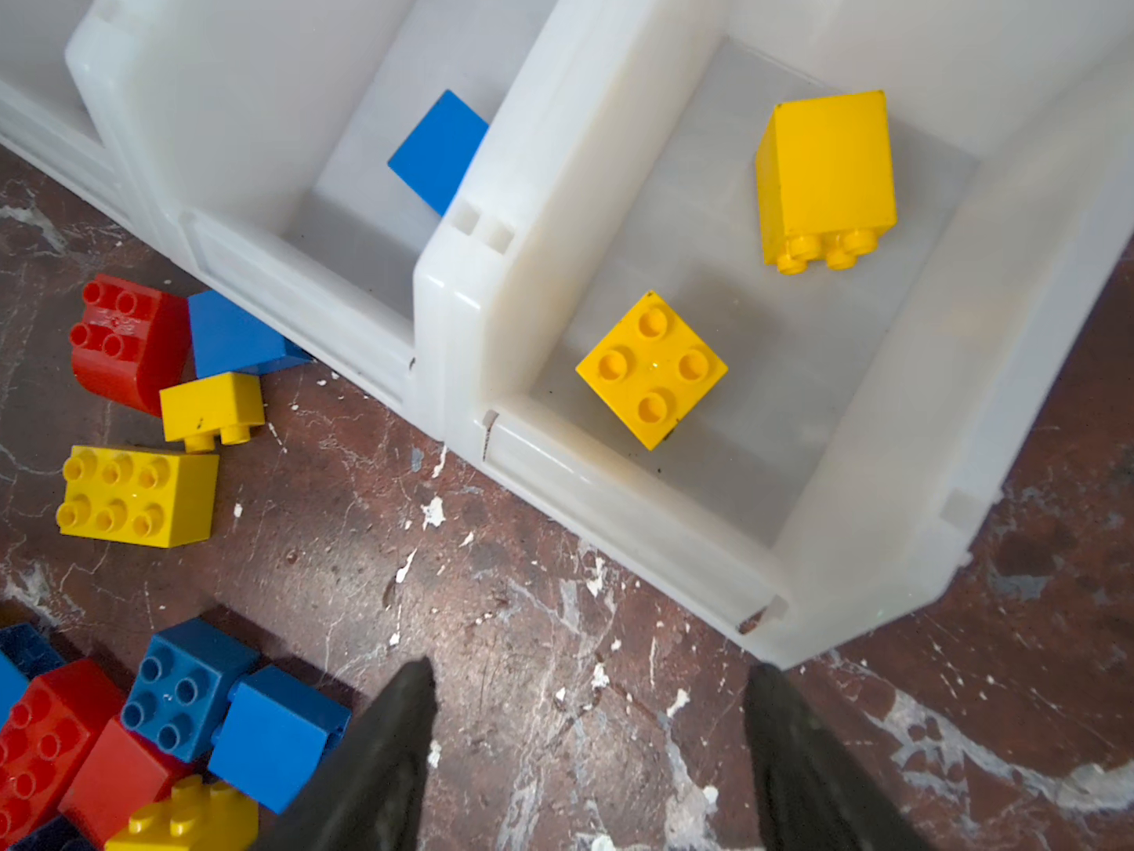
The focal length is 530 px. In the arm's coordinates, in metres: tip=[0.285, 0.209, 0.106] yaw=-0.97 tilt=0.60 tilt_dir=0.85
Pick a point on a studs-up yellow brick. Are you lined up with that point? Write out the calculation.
Studs-up yellow brick: pixel (650, 367)
Spot straight below the gripper: (620, 564)
Error right in the picture ≈ 0.013 m
Error up in the picture ≈ 0.060 m
Picture right, in the arm's axes = (cos(yaw), sin(yaw)) = (cos(-0.97), sin(-0.97)) = (0.565, -0.825)
Picture up, in the arm's axes = (-sin(yaw), cos(yaw)) = (0.825, 0.565)
Move = error right * picture right + error up * picture up = 0.013 * (0.565, -0.825) + 0.060 * (0.825, 0.565) = (0.057, 0.023) m
Goal = tip + move = (0.285, 0.209) + (0.057, 0.023) = (0.342, 0.232) m
Length of the move = sqrt(0.057^2 + 0.023^2) = 0.061 m
Lined up (within 0.02 m)? 0.061 >= 0.02, so no
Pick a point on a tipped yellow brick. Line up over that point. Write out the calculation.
Tipped yellow brick: pixel (825, 171)
Spot straight below the gripper: (620, 564)
Error right in the picture ≈ 0.066 m
Error up in the picture ≈ 0.116 m
Picture right, in the arm's axes = (cos(yaw), sin(yaw)) = (cos(-0.97), sin(-0.97)) = (0.565, -0.825)
Picture up, in the arm's axes = (-sin(yaw), cos(yaw)) = (0.825, 0.565)
Move = error right * picture right + error up * picture up = 0.066 * (0.565, -0.825) + 0.116 * (0.825, 0.565) = (0.133, 0.011) m
Goal = tip + move = (0.285, 0.209) + (0.133, 0.011) = (0.418, 0.220) m
Length of the move = sqrt(0.133^2 + 0.011^2) = 0.133 m
Lined up before moving (within 0.02 m)? 0.133 >= 0.02, so no
